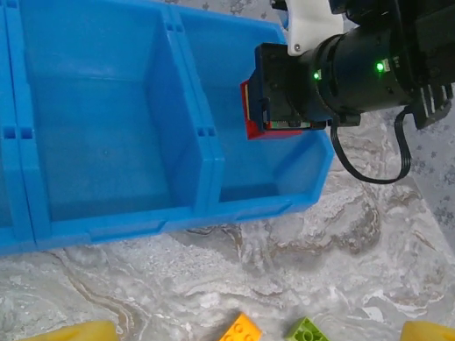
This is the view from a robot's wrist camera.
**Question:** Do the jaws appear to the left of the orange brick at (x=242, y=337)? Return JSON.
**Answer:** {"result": false}

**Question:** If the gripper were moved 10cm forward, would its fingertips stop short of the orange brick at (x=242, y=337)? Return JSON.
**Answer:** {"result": true}

